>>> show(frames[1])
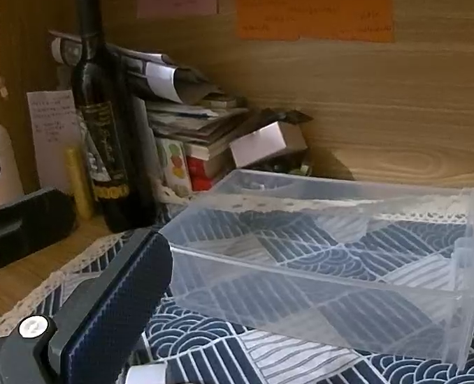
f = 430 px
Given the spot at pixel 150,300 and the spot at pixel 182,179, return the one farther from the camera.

The spot at pixel 182,179 lies farther out.

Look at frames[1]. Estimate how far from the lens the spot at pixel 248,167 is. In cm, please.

Roughly 52.5 cm.

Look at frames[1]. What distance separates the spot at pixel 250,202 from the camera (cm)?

I'd estimate 49.8 cm.

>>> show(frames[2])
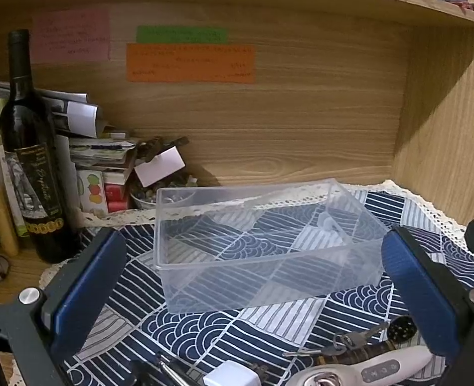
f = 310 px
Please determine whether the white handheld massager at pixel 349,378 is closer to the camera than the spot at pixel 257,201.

yes

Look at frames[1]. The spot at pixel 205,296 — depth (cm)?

Around 35.3 cm.

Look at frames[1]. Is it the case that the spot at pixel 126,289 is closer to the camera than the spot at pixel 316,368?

yes

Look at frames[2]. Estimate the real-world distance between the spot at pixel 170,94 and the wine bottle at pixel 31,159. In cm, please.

roughly 24.8 cm

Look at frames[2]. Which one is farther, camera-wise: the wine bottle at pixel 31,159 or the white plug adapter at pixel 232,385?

The wine bottle lies farther out.

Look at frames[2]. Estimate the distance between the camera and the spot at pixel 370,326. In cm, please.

28.5 cm or so.

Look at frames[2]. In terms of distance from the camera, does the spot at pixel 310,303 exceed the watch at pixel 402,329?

yes

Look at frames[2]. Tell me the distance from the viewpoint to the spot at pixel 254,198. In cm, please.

44.0 cm from the camera.

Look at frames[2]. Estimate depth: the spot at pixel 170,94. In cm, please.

Roughly 46.3 cm from the viewpoint.

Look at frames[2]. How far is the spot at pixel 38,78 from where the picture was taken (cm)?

I'd estimate 40.4 cm.

